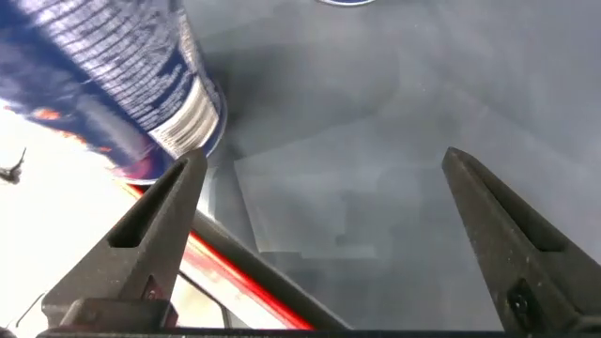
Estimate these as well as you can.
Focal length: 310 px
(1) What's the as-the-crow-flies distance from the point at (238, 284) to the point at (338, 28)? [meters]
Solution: 0.147 m
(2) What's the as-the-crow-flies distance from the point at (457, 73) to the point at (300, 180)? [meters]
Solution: 0.112 m
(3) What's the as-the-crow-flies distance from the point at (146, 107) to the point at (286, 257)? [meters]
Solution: 0.082 m
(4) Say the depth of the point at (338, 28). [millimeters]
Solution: 177 mm
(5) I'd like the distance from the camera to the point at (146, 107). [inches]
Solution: 3.7 in
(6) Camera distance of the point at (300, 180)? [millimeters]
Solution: 148 mm
